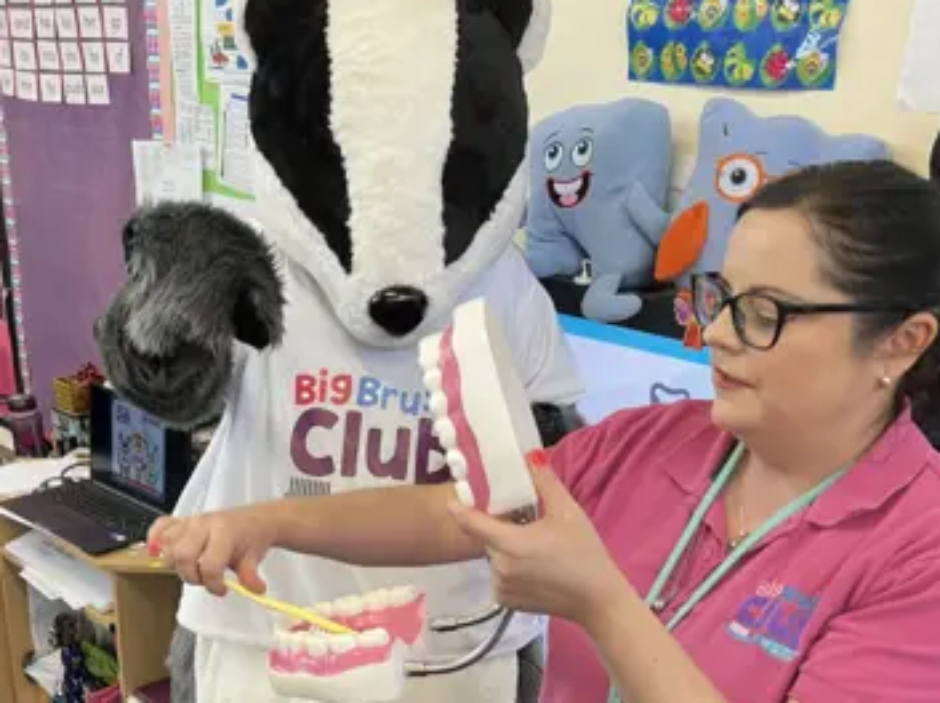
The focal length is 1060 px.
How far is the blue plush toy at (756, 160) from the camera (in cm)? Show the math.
Edges: (656, 280), (874, 136)
Actual size ≈ 33.9 cm
Apparent size = sqrt((874 - 656)^2 + (280 - 136)^2) = 261 px
Distance from the camera = focal length * actual size / apparent size = 1060 * 33.9 / 261 = 137.7 cm
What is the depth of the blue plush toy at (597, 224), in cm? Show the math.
Edges: (617, 99), (604, 323)
Actual size ≈ 30.9 cm
Apparent size = sqrt((617 - 604)^2 + (323 - 99)^2) = 224 px
Distance from the camera = focal length * actual size / apparent size = 1060 * 30.9 / 224 = 146.2 cm
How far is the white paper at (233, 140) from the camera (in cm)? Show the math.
Edges: (235, 84), (237, 192)
Actual size ≈ 21.8 cm
Apparent size = sqrt((237 - 235)^2 + (192 - 84)^2) = 108 px
Distance from the camera = focal length * actual size / apparent size = 1060 * 21.8 / 108 = 214.0 cm
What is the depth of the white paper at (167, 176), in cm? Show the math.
Edges: (133, 172), (203, 172)
Actual size ≈ 15.2 cm
Apparent size = 203 - 133 = 70 px
Distance from the camera = focal length * actual size / apparent size = 1060 * 15.2 / 70 = 230.2 cm
